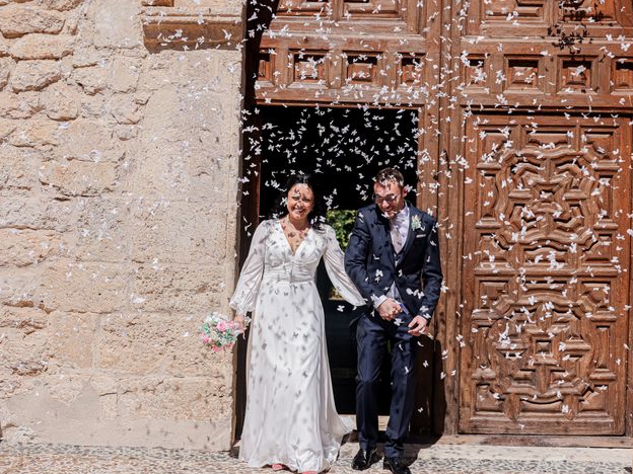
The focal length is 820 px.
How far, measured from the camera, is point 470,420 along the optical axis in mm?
5462

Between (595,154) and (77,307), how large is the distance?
3500mm

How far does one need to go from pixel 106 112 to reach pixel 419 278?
2.21m

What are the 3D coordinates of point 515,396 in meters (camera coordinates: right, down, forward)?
(1.32, 1.06, 5.47)

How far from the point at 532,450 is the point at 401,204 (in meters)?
1.83

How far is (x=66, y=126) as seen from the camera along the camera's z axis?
519 cm

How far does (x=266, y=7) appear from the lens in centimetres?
552

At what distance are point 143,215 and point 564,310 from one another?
2.81m

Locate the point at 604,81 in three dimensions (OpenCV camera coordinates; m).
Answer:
(1.90, -1.03, 5.44)

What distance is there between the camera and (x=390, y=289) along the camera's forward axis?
491 centimetres

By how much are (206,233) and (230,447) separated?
134 centimetres

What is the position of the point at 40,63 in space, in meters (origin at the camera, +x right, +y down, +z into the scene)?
(-1.74, -1.10, 5.19)

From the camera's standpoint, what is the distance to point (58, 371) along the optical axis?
5.12 metres

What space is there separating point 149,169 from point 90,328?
106 centimetres

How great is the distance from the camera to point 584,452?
5254 millimetres

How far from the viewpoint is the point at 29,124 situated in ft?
17.0

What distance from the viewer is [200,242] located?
5137mm

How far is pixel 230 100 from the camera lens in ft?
17.0
